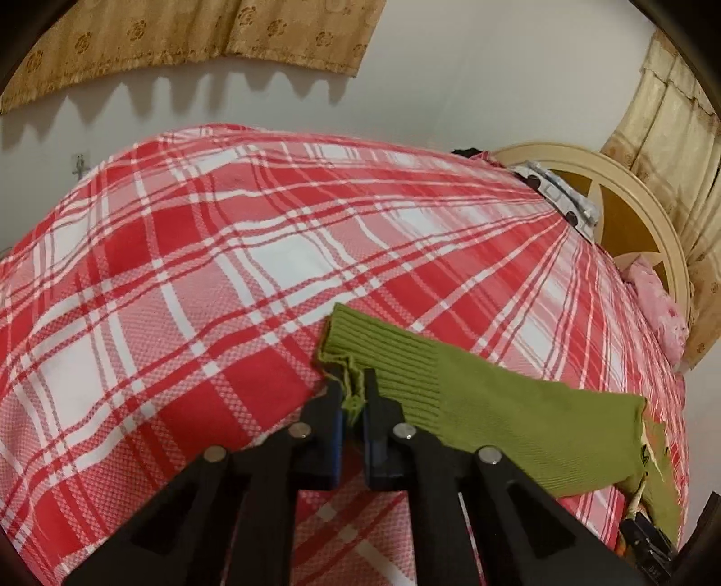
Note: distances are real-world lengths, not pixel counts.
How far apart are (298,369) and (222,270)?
0.242 feet

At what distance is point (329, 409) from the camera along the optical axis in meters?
0.087

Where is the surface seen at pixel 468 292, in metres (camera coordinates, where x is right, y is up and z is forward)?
(0.096, 0.014, 0.217)

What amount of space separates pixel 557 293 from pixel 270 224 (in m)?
0.369

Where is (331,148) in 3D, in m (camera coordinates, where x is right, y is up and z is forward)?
(-0.029, 0.216, 0.325)

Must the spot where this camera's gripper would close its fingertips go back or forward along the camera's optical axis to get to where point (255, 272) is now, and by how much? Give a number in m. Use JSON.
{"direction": "forward", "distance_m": 0.024}

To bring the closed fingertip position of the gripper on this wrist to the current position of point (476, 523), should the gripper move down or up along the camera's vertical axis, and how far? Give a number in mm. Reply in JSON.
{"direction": "down", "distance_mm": 19}

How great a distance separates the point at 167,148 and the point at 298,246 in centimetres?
22.7

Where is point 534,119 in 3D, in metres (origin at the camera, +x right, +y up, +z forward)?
(1.133, 1.189, 1.143)

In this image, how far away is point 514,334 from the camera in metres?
0.206

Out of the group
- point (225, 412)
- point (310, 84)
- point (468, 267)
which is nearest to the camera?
point (225, 412)

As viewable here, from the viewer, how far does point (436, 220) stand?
0.946 feet

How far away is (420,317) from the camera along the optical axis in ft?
0.591

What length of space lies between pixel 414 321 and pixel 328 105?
53.32 inches

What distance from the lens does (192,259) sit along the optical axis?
14.5 centimetres

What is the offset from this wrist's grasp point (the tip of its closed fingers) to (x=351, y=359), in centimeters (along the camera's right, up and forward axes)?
(-0.1, 1.1, 0.3)

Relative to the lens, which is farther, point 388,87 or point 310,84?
point 388,87

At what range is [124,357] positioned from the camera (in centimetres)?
10.0

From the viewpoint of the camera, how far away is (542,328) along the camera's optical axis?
0.765ft

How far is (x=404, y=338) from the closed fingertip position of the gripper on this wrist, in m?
0.039

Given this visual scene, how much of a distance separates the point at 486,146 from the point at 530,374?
185.0cm

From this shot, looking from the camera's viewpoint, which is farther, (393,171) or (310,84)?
(310,84)

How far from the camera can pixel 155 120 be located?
636 mm

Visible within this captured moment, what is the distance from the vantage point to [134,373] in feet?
0.321

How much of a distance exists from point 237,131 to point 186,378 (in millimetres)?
377

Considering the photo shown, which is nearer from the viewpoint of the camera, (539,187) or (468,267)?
(468,267)

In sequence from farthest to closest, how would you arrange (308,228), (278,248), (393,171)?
(393,171)
(308,228)
(278,248)
